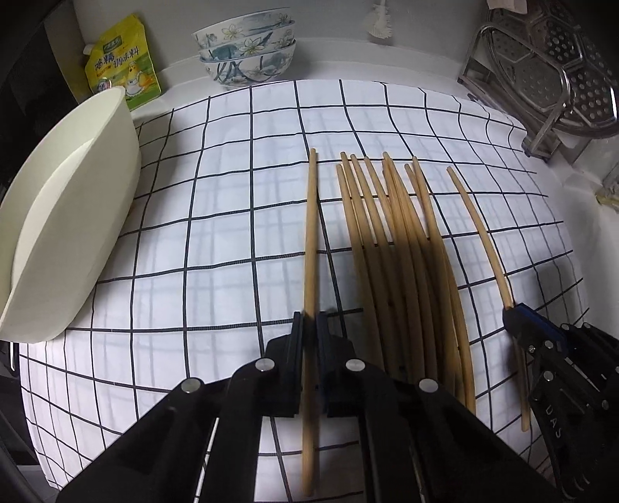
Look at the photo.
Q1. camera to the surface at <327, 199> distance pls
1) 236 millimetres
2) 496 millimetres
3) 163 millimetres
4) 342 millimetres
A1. 3) 163 millimetres

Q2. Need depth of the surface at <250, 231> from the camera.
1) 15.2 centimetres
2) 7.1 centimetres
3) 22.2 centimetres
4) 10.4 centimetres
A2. 1) 15.2 centimetres

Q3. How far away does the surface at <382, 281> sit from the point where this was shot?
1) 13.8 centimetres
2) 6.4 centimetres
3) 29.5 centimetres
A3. 1) 13.8 centimetres

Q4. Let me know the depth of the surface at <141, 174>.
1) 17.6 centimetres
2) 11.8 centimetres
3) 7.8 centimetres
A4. 1) 17.6 centimetres

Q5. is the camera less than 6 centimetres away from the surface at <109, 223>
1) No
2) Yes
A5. 1) No

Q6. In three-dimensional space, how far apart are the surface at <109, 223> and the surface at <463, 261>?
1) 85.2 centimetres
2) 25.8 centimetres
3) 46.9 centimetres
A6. 2) 25.8 centimetres

